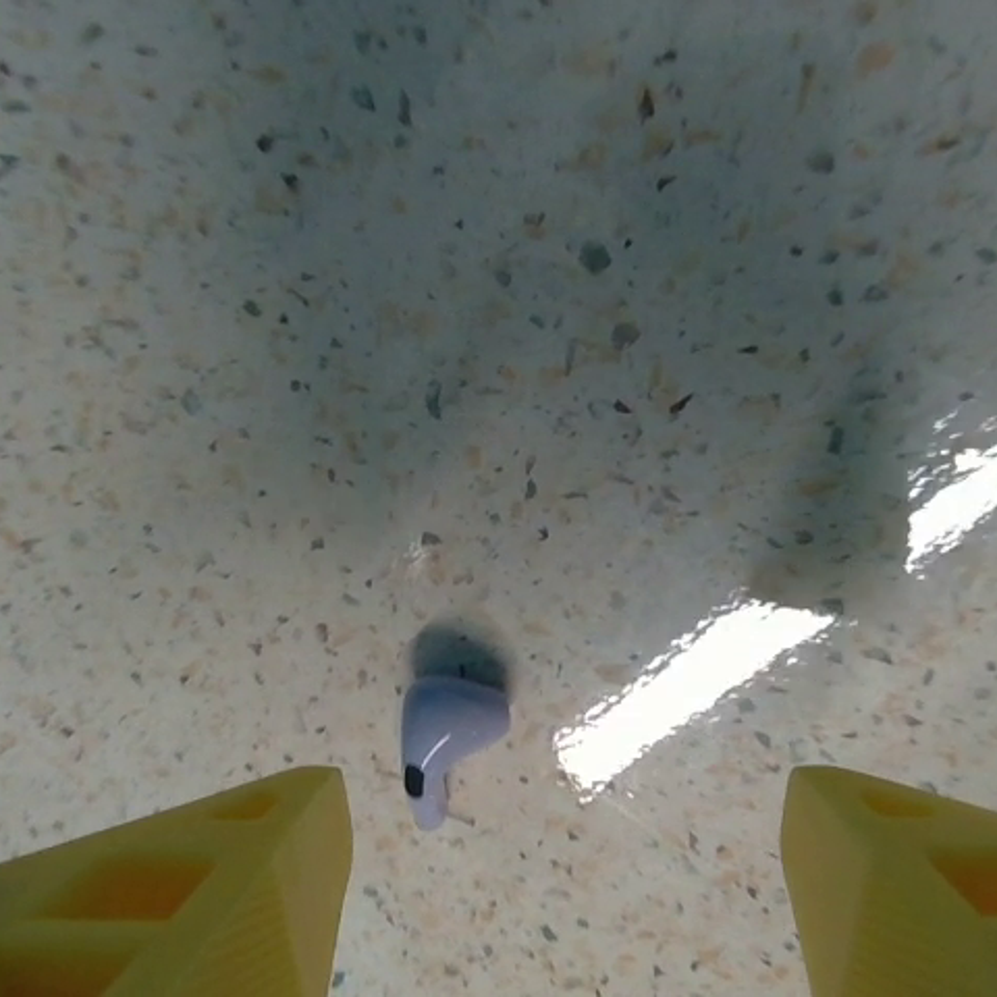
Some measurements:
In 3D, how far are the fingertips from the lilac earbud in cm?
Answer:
3 centimeters
